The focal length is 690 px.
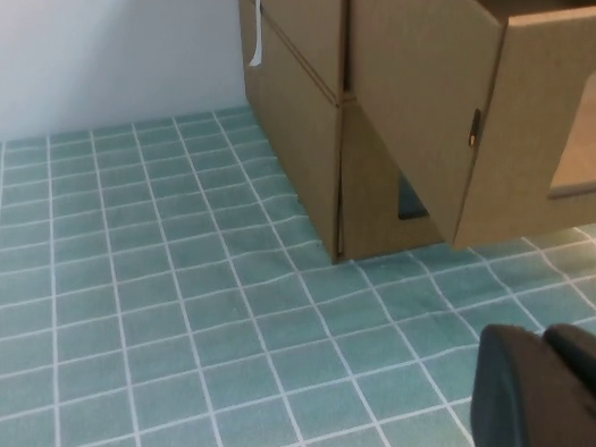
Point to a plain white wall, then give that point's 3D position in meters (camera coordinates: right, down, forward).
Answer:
(69, 30), at (-0.236, -0.200, 0.708)

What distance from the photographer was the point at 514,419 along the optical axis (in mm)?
88

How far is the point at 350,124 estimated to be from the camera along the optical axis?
1.578ft

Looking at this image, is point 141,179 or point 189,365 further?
point 141,179

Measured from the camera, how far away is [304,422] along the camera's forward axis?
42.7 centimetres

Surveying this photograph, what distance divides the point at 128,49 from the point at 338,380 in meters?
0.456

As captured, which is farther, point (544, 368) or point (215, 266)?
point (215, 266)

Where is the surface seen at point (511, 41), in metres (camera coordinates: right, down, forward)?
(0.086, -0.074, 0.286)

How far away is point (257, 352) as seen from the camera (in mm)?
478

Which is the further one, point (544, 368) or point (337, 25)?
point (337, 25)

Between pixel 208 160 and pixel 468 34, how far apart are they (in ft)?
1.412

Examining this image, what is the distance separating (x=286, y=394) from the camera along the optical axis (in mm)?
447

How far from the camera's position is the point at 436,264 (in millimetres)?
551

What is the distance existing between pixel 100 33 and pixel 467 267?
44.6 cm

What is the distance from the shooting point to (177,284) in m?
0.542

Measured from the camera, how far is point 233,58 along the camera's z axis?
773 millimetres

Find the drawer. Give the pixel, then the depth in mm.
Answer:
(426,99), 361 mm

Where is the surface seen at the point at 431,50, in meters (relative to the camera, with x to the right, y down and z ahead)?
(0.066, -0.085, 0.345)

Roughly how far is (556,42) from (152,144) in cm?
51.8

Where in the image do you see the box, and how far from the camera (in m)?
(295, 120), 0.591 m
